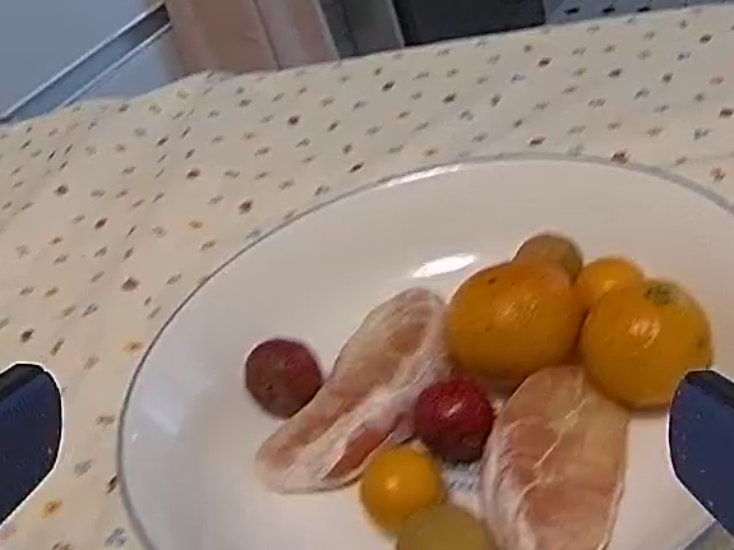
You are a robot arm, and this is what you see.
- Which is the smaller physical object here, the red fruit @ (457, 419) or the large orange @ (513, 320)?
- The red fruit
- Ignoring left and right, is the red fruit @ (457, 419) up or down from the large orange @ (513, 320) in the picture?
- Down
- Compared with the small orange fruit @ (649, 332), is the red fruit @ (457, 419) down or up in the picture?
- Down
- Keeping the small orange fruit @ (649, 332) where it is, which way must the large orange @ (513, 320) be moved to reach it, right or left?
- Right
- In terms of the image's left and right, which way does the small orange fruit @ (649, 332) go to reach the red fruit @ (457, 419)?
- Left
